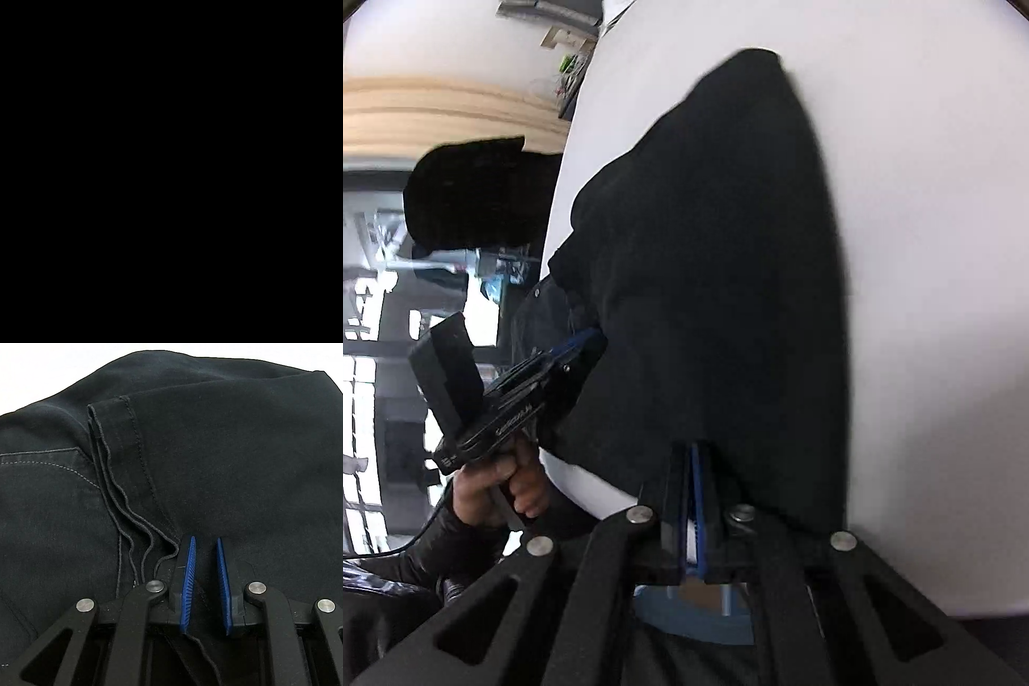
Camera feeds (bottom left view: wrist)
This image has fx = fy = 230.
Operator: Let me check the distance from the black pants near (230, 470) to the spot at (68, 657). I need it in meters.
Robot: I get 0.137 m.
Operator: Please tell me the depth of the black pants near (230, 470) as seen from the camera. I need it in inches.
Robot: Looks like 5.7 in.
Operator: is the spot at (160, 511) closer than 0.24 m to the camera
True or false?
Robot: true
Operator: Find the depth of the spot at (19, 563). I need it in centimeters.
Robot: The spot at (19, 563) sits about 12.4 cm away.
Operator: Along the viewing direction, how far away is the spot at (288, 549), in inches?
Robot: That's 5.4 in.
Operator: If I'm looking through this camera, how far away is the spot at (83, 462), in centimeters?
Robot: Looks like 15.6 cm.
